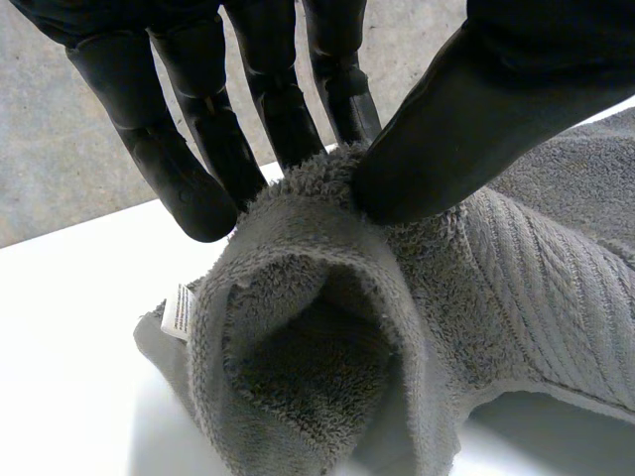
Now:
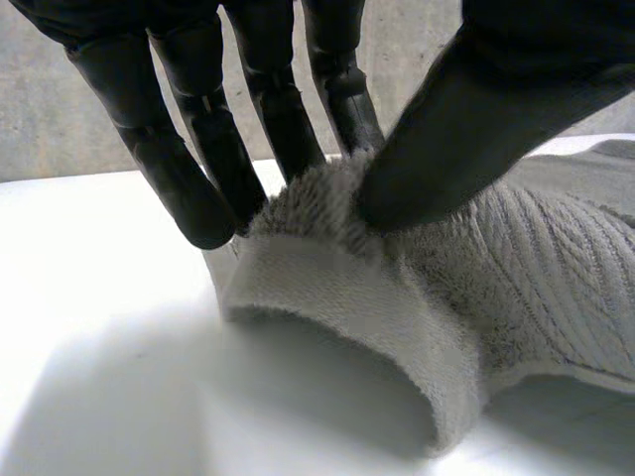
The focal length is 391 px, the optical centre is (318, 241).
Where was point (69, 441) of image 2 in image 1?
out of view
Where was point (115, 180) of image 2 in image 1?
[77, 234]
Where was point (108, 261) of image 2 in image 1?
[62, 329]
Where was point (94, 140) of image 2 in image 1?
[50, 198]
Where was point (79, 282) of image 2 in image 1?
[33, 358]
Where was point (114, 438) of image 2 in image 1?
out of view
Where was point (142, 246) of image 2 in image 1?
[94, 305]
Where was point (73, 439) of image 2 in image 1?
out of view
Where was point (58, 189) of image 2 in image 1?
[22, 256]
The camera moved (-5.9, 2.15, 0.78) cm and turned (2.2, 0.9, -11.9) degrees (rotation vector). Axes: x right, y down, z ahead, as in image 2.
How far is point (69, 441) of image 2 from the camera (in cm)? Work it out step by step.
Match in image 1: out of view, so can't triangulate
Depth: about 14.4 cm
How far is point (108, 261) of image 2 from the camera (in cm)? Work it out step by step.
Match in image 1: (62, 329)
Lens distortion: small
Corrected for the turn = (62, 329) rotated by (-2.2, -0.9, 11.9) degrees = (37, 289)
Parallax in x = 37 - 108 = -71 px
Pixels from centre = 37 - 318 = -281 px
Depth = (focal length * move right - pixels from centre * move ahead) / parallax = (391 * (-5.9) - (-281) * 0.78) / (-71) = (-2306.9 - (-219.18)) / (-71) = -2087.72 / (-71) = 29.4 cm
